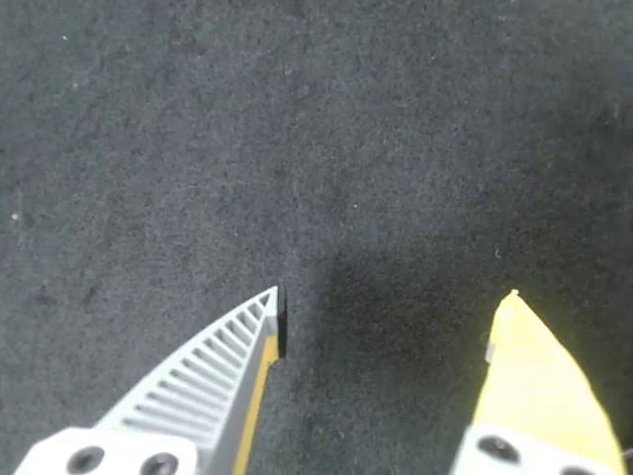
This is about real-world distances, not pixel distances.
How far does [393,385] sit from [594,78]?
0.116m

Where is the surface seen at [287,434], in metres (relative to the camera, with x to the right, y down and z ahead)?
(-0.006, 0.065, 0.146)

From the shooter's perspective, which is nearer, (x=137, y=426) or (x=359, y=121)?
(x=137, y=426)

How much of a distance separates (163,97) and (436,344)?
0.395 feet

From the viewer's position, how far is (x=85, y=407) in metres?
0.151

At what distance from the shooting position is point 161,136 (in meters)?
0.151

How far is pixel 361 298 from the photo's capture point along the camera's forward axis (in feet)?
0.476

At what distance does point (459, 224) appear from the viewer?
0.143 m

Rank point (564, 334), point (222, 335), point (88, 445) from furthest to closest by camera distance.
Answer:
point (564, 334), point (222, 335), point (88, 445)

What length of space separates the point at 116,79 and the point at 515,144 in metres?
0.132

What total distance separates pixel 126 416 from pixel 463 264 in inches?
4.14

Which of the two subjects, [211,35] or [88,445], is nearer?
[88,445]

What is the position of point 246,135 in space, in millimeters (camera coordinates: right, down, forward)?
(-19, -32, 149)

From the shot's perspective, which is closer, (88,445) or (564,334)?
(88,445)

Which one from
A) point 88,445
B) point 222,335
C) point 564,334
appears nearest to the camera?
point 88,445

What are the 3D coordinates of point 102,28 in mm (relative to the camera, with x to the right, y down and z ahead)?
(-69, -69, 153)

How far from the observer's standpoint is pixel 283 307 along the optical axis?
0.392 ft

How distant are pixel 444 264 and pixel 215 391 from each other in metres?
0.085

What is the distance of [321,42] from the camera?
5.81 inches

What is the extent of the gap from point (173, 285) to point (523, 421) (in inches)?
4.27

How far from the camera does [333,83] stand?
147 mm

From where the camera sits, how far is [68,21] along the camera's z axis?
0.154m

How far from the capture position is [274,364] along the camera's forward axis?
14.7 cm
